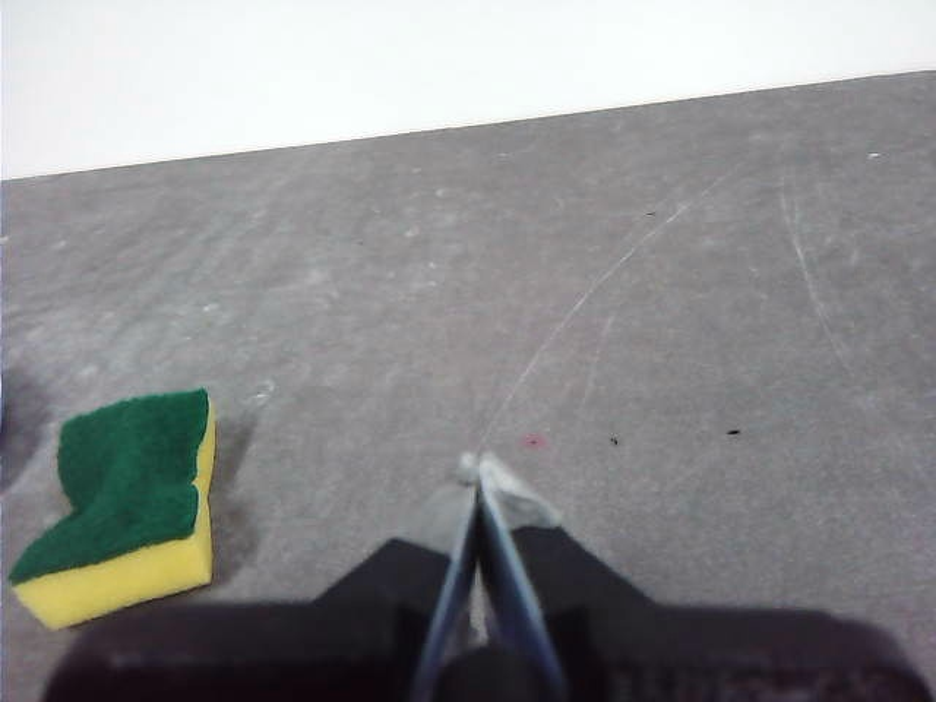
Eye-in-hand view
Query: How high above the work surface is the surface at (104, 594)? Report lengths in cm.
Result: About 2.4 cm
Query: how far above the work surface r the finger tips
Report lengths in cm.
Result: About 11.7 cm
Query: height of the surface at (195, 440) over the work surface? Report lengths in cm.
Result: About 3.5 cm
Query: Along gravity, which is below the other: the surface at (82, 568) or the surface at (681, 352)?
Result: The surface at (681, 352)
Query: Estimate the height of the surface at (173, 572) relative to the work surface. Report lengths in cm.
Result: About 2.8 cm
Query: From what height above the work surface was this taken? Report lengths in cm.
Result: About 21.4 cm
